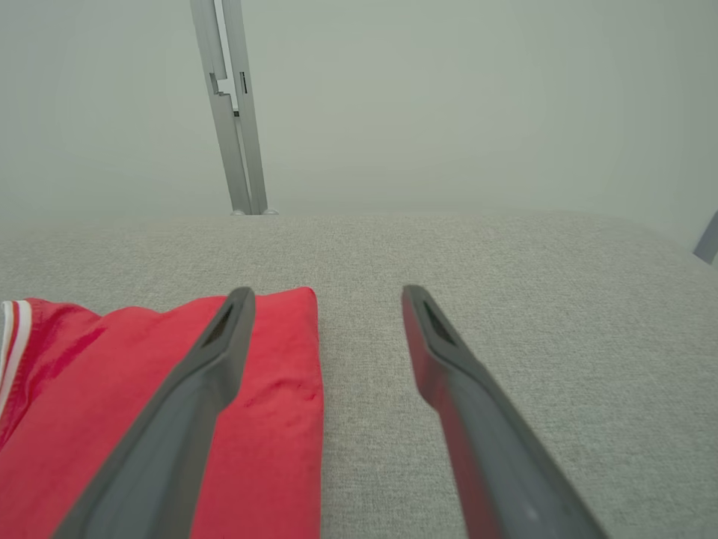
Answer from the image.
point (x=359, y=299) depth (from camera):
30.5 centimetres
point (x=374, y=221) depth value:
44.2 centimetres
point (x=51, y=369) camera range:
19.7 centimetres
